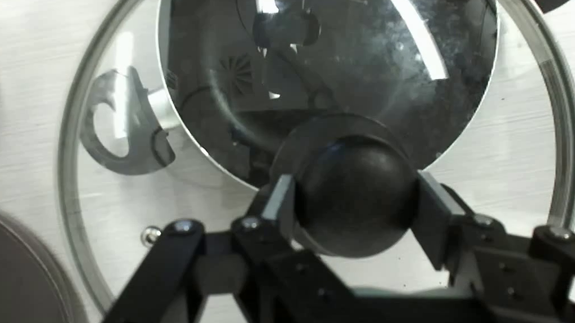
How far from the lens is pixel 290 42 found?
201 millimetres

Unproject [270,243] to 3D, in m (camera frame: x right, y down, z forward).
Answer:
(-0.005, 0.022, 0.109)

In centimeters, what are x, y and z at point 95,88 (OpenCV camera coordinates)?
(-9.2, -3.5, 19.5)

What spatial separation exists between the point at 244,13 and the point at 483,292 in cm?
16.0

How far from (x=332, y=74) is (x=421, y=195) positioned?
79 millimetres

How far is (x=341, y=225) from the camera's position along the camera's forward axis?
15.6cm

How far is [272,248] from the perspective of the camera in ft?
0.35

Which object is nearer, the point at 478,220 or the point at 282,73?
the point at 478,220

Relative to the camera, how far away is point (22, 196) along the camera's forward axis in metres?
0.42

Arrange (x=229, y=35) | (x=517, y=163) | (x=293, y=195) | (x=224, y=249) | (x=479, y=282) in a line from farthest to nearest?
(x=517, y=163) → (x=229, y=35) → (x=293, y=195) → (x=224, y=249) → (x=479, y=282)

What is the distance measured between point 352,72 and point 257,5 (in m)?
0.06

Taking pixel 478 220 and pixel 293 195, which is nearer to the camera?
pixel 478 220

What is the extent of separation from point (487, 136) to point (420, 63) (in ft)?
0.83

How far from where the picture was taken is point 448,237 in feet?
0.43

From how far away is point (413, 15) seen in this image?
0.662ft

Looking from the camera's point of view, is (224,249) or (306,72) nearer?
(224,249)

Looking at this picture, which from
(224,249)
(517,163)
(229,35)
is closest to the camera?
(224,249)

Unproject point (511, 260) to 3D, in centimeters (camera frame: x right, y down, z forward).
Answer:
(5.2, 2.3, 9.9)

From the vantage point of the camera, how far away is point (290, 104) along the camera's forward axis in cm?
20.6

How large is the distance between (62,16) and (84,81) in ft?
0.85

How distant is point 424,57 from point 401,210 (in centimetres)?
8.8

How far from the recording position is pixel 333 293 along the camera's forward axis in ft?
0.28

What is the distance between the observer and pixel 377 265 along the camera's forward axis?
43.7 cm
